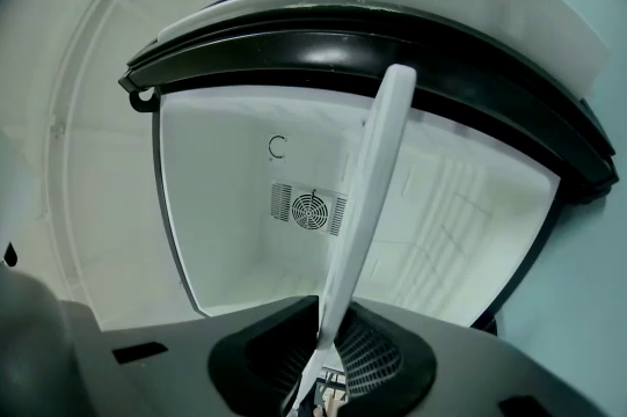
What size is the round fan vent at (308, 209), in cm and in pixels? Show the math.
Real span ≈ 7.9 cm
Endpoints: (298, 197), (321, 226)
Apparent span = sqrt((321 - 298)^2 + (226 - 197)^2) = 37 px
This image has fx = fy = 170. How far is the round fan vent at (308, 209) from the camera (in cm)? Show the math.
Depth = focal length * real span / apparent span = 170 * 7.9 / 37 = 36.3 cm
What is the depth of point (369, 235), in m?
0.08
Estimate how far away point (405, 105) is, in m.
0.06
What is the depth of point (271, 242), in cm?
42.6
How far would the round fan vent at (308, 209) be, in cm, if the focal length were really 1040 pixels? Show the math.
Depth = focal length * real span / apparent span = 1040 * 7.9 / 37 = 222.1 cm
